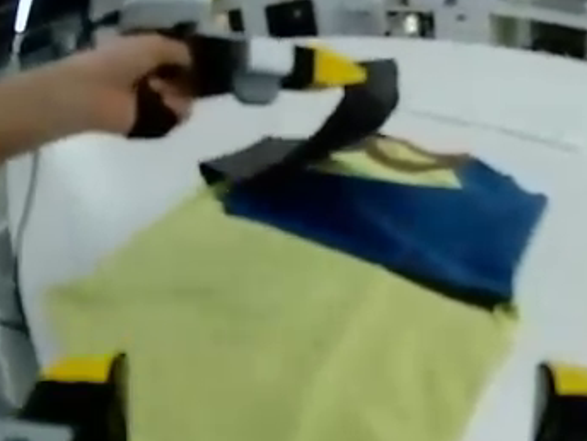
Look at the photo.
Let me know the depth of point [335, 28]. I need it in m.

The camera is 2.692 meters from point [335, 28].

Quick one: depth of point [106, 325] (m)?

That's 0.277 meters.

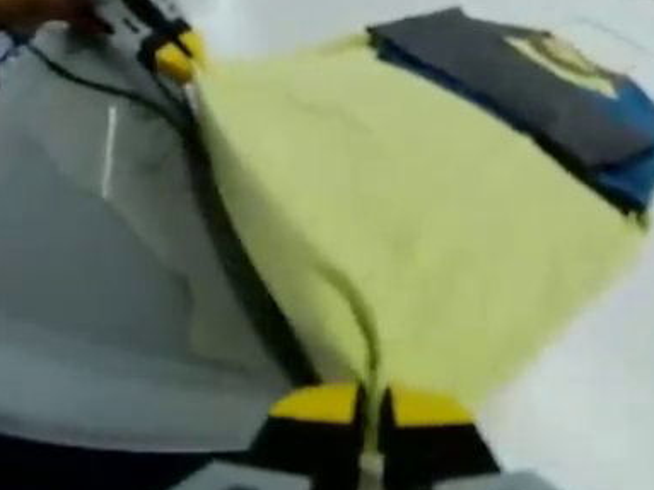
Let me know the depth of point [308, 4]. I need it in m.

The camera is 0.514 meters from point [308, 4].

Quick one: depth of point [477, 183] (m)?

That's 0.193 meters.

